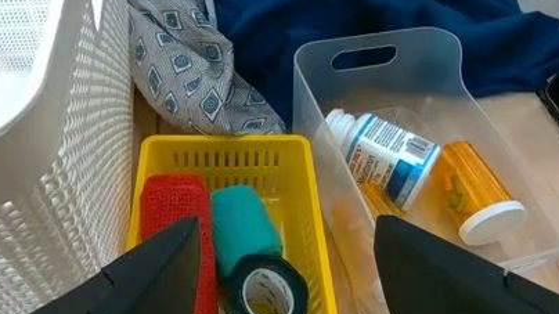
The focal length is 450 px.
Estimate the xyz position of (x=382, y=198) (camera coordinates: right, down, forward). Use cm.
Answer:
(7.5, 3.1, 33.8)

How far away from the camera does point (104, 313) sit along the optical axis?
59 millimetres

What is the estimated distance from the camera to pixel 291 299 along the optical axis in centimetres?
24.8

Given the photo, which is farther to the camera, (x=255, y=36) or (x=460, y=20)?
(x=460, y=20)

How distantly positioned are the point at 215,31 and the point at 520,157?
0.958 ft

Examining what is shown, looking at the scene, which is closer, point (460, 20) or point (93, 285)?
point (93, 285)

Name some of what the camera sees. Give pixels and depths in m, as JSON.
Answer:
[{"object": "teal roll", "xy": [246, 223], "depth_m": 0.282}, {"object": "yellow slotted tray", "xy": [305, 263], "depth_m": 0.282}, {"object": "pink-red cylinder", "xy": [206, 302], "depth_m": 0.245}, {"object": "white labelled bottle", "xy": [390, 159], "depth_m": 0.325}]

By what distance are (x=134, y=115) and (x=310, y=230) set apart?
7.32 inches

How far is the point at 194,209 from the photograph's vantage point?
262 mm

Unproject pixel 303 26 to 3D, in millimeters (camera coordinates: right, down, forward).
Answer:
(20, -111, 384)

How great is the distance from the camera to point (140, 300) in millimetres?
64

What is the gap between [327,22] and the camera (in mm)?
403

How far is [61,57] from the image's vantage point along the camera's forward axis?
10.4cm

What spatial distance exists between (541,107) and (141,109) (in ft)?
1.272

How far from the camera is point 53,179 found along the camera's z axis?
0.348 feet

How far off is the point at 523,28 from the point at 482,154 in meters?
0.145

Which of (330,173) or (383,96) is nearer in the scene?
(330,173)

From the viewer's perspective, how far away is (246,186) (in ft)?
1.099
